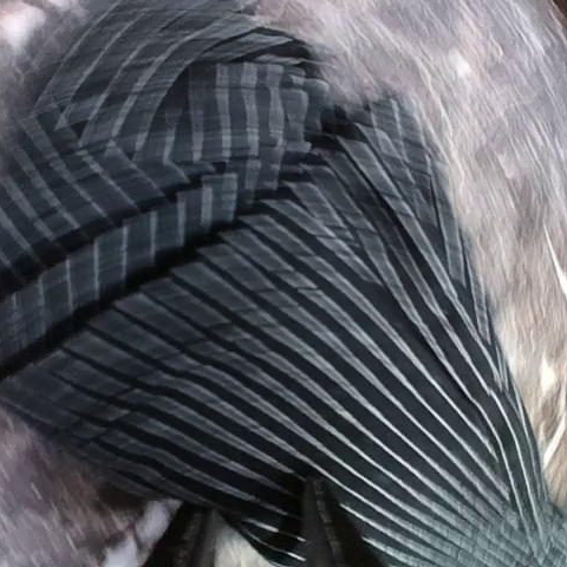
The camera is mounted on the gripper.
Find the gripper displacement, left-right and up-down in the camera view, that aligns it with the striped cloth at pixel [227, 298]. Roughly is fine.
Lining the jaws up with the striped cloth at pixel [227, 298] requires a translation of 8 millimeters left and 47 millimeters up.
The striped cloth at pixel [227, 298]: still ahead of the fingertips after they advance 9.8 millimeters in the direction they face?
yes
